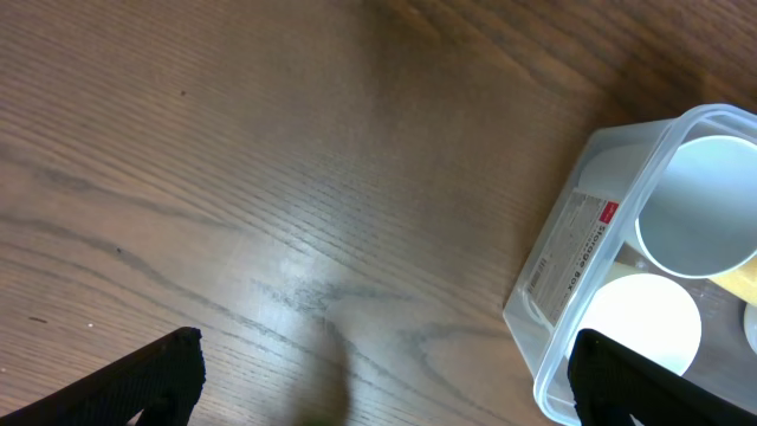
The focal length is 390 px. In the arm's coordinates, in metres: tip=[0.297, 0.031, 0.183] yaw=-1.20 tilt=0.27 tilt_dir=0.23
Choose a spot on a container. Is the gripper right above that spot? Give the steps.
Container: at (580, 246)
Spot straight below the gripper: (370, 209)
Offset right in the image ≈ 0.120 m
Offset up in the image ≈ -0.008 m
Image right, in the arm's axes = (cos(yaw), sin(yaw)) = (cos(-1.20), sin(-1.20)) = (0.362, -0.932)
Image up, in the arm's axes = (-sin(yaw), cos(yaw)) = (0.932, 0.362)
Move = offset right * image right + offset up * image up = 0.120 * (0.362, -0.932) + (-0.008) * (0.932, 0.362) = (0.036, -0.115) m
New position = tip + move = (0.297, 0.031) + (0.036, -0.115) = (0.333, -0.084) m
Distance to move = sqrt(0.036^2 + (-0.115)^2) = 0.121 m
Lined up (within 0.02 m)? 0.121 >= 0.02, so no
